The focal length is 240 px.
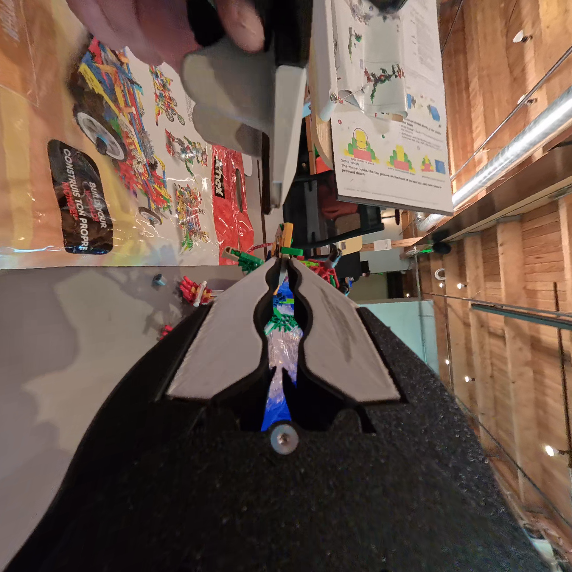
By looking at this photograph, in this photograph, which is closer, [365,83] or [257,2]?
[257,2]

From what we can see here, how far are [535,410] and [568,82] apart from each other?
436.9 centimetres

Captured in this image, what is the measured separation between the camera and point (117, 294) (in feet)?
0.640

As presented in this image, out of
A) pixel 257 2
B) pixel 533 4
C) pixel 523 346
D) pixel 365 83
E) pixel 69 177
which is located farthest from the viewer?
pixel 523 346

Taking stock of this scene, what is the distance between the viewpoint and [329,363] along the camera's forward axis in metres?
0.073

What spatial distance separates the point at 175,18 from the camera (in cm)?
12.2

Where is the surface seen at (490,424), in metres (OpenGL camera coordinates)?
(4.221, -2.873, -4.961)

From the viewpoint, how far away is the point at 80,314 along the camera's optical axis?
16.8cm

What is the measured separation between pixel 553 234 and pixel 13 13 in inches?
189.11

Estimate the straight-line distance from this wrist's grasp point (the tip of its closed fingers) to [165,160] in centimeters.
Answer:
19.5

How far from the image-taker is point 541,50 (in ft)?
8.782

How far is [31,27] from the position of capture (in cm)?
14.0

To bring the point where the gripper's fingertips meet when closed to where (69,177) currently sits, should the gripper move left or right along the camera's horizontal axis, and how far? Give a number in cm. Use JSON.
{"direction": "left", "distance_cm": 14.0}

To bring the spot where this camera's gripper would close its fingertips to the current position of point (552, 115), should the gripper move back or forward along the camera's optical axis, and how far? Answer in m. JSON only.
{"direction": "forward", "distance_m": 1.927}

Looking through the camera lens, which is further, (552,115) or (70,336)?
(552,115)

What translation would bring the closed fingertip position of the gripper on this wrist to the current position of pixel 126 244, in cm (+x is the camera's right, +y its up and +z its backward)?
(-12.8, 1.8, -4.0)

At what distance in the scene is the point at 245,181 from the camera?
45.7 cm

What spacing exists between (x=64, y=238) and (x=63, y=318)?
52 millimetres

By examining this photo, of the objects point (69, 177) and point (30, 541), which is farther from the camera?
point (69, 177)

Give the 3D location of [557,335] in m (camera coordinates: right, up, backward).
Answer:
(3.576, -0.653, -3.157)

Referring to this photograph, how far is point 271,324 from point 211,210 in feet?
0.730

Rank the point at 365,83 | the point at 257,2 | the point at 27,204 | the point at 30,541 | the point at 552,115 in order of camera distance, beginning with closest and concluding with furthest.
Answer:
the point at 30,541
the point at 257,2
the point at 27,204
the point at 365,83
the point at 552,115

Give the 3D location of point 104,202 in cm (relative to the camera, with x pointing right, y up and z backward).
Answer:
(-13.3, 6.1, -17.6)

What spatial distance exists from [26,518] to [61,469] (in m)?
0.022

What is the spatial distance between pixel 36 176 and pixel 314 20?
36.7 centimetres

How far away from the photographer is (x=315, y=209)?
1.502m

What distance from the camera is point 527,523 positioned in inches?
117.58
